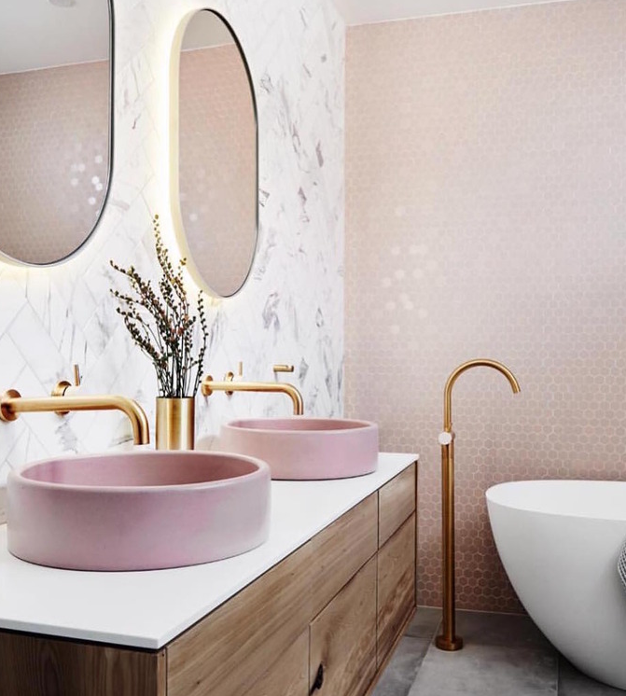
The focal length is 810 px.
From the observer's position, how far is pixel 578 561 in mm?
2493

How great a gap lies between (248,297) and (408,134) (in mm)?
1396

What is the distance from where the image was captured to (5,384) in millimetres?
1418

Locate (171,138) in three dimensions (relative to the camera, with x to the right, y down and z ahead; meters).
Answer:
(-0.34, -0.50, 1.93)

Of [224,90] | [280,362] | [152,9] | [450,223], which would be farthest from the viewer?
[450,223]

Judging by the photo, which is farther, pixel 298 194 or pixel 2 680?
pixel 298 194

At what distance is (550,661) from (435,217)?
1774mm

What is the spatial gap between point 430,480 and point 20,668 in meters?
2.60

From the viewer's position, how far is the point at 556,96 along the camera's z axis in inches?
128

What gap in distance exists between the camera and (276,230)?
266cm

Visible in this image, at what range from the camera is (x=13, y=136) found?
143 centimetres

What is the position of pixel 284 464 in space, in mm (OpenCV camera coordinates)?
(-68, 275, 1915)

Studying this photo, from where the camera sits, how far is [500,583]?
332cm

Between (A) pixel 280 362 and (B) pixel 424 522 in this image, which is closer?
(A) pixel 280 362

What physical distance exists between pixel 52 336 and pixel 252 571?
26.0 inches

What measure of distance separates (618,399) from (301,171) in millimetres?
1529

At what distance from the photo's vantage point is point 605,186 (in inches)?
126

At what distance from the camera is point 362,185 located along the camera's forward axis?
3494mm

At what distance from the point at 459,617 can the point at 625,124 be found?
209 cm

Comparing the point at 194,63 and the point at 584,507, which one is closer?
the point at 194,63

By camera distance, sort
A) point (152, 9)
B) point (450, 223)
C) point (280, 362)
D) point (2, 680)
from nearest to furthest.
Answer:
point (2, 680) → point (152, 9) → point (280, 362) → point (450, 223)

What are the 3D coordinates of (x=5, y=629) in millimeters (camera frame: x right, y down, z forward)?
(-352, 321, 931)

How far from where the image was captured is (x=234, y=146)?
7.56 ft
